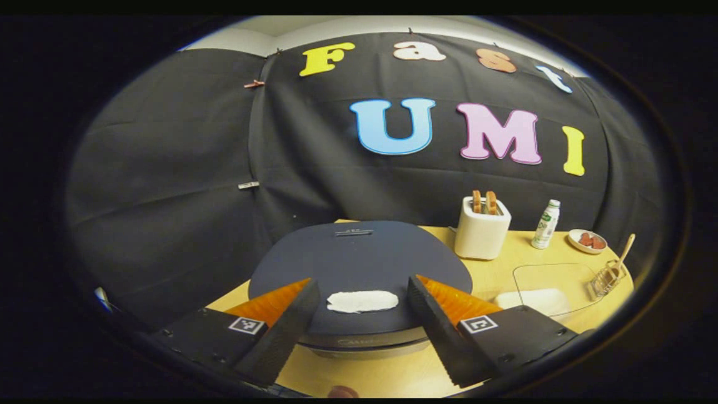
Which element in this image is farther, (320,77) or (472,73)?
(320,77)

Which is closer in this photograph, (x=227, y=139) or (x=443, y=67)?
(x=443, y=67)

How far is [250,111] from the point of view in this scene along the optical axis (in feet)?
2.72

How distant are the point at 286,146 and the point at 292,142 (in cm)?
4.0

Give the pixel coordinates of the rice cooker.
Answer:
(360, 276)

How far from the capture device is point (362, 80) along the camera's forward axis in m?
0.68

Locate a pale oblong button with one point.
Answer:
[362, 301]

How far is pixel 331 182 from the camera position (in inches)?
33.33

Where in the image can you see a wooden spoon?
[626, 250]

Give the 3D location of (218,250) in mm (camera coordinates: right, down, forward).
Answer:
(-695, 261, 775)

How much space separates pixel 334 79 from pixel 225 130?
56.2 cm

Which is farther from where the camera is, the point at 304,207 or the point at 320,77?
the point at 304,207

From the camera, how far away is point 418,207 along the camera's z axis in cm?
78.3

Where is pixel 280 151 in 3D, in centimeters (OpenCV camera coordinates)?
(-37.5, -27.8, 87.0)

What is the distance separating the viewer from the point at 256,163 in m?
0.90

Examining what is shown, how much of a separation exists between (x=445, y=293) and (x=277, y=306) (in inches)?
4.52

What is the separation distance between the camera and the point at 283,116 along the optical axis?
79.8 centimetres

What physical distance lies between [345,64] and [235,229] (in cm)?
102.9

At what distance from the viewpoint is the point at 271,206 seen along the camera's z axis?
99.1 centimetres

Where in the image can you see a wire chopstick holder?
[607, 279]

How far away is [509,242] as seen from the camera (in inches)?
19.23

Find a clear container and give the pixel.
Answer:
(547, 288)

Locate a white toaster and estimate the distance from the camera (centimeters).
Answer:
(481, 232), 42.5 centimeters
